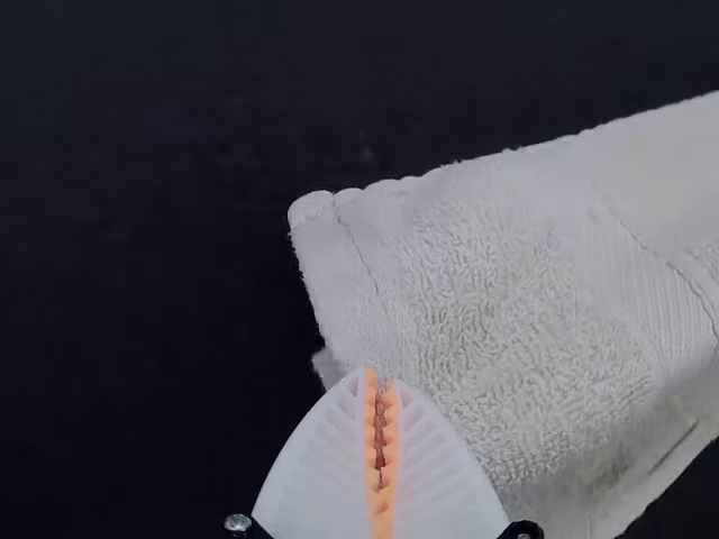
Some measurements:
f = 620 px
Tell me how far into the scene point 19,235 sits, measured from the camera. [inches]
about 6.9 inches
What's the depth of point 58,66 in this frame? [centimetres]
about 19.8 centimetres
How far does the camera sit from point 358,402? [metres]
about 0.118 metres
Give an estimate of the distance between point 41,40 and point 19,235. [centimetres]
about 9.3 centimetres
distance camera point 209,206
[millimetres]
about 183 millimetres
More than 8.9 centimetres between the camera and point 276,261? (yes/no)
yes
